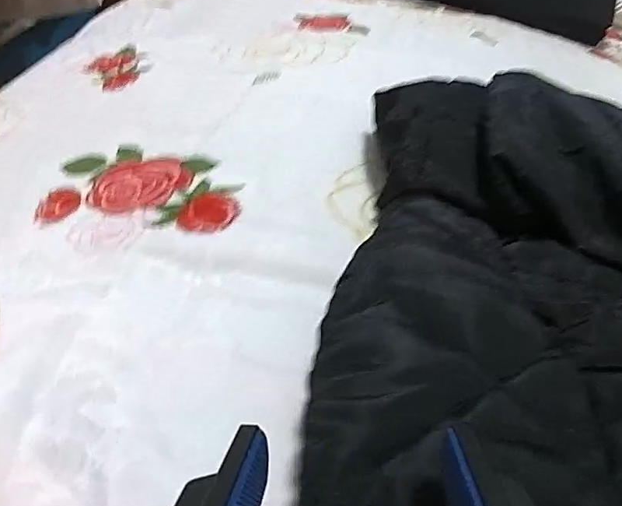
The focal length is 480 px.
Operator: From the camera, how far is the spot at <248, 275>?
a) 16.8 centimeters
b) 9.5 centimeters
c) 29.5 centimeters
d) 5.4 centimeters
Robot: c
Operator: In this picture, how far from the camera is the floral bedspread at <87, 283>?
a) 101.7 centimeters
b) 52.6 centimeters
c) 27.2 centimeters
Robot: c
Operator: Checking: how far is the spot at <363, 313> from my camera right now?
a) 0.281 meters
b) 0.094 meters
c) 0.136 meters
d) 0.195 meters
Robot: d
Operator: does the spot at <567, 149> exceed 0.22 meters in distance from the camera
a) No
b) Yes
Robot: b
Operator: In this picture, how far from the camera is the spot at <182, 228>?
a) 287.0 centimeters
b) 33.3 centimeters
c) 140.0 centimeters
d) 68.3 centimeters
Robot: b
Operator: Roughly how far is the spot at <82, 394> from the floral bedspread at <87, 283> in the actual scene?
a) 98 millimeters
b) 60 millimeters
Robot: a
